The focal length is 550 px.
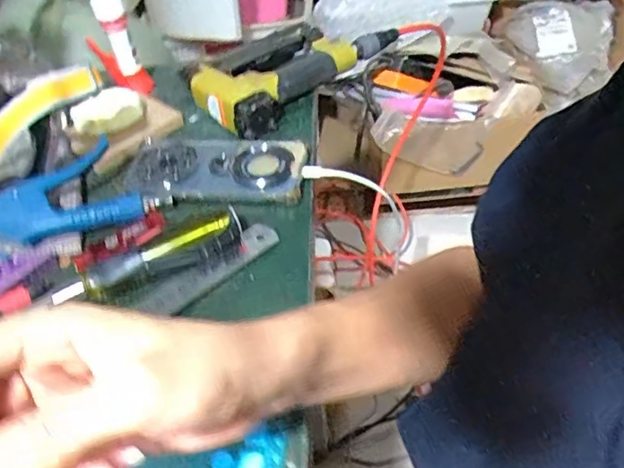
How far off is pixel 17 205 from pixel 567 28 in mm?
1286

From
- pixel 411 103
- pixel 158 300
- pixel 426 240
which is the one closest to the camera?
pixel 158 300

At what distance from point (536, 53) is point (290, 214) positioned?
1.037 meters

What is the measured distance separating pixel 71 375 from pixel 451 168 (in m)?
1.143

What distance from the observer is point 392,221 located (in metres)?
1.434

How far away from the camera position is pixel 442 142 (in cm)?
120.8

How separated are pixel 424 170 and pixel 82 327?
1.106 meters

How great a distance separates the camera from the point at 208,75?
57.1 centimetres

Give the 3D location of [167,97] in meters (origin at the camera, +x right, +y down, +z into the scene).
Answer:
(-0.173, -0.163, 0.651)

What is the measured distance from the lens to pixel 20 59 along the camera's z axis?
0.650 meters

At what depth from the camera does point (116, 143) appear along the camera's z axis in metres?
0.532

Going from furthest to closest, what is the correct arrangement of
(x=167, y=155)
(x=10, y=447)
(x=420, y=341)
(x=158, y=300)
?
(x=167, y=155) → (x=158, y=300) → (x=420, y=341) → (x=10, y=447)

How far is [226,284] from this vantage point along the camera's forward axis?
16.55 inches

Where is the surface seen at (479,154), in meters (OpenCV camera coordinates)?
(0.372, -0.177, 1.257)

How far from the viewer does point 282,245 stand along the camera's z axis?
1.461 ft

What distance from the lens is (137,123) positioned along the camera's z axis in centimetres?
54.0

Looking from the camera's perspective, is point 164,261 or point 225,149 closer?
point 164,261

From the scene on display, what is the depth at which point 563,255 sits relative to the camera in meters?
0.294

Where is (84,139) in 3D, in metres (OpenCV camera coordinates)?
(-0.227, -0.095, 0.542)

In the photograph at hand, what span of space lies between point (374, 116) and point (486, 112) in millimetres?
240

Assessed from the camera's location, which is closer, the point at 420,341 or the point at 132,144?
the point at 420,341

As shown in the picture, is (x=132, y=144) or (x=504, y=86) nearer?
(x=132, y=144)

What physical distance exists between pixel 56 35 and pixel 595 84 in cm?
121.1
